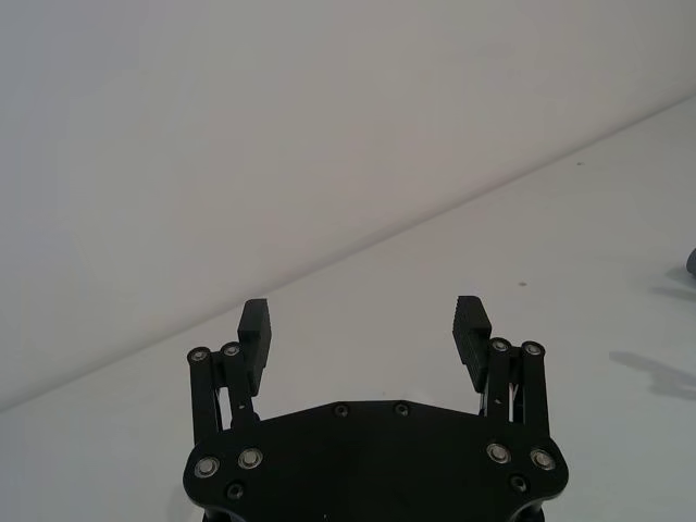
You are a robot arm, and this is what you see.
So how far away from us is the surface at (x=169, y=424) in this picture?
Roughly 309 millimeters
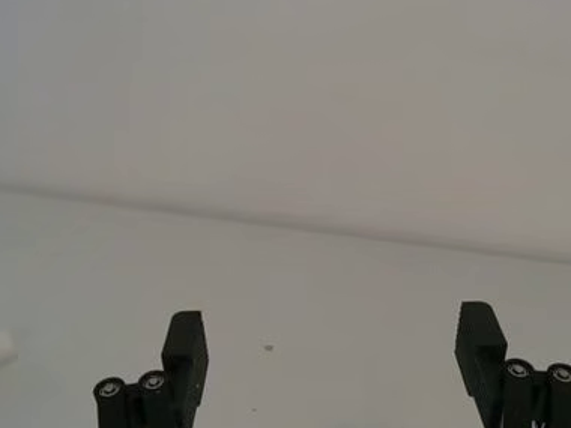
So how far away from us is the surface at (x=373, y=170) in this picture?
Roughly 453 millimeters
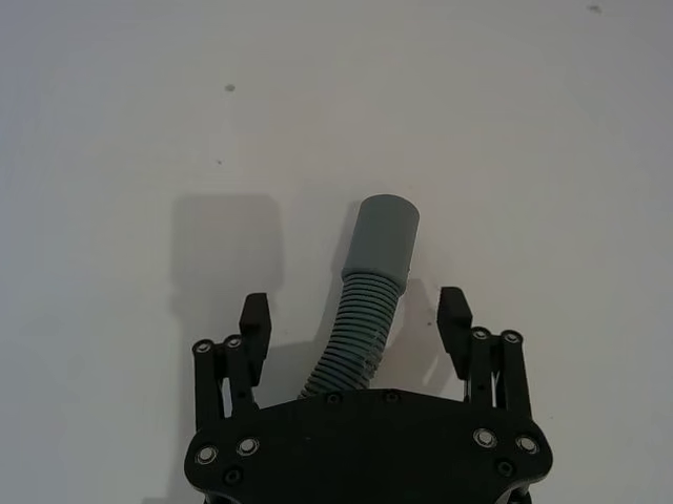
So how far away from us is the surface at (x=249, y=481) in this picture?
Roughly 94 millimeters
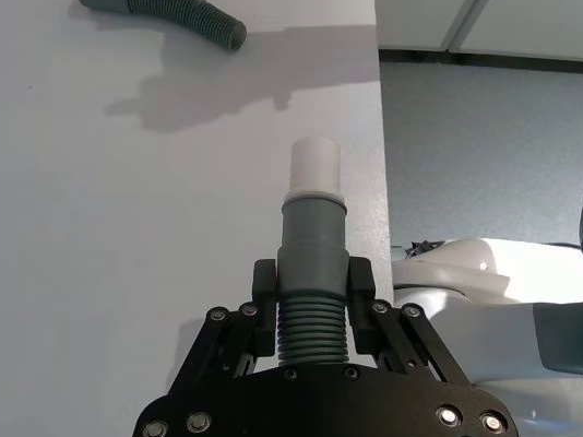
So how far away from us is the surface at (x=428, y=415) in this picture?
Roughly 99 millimeters
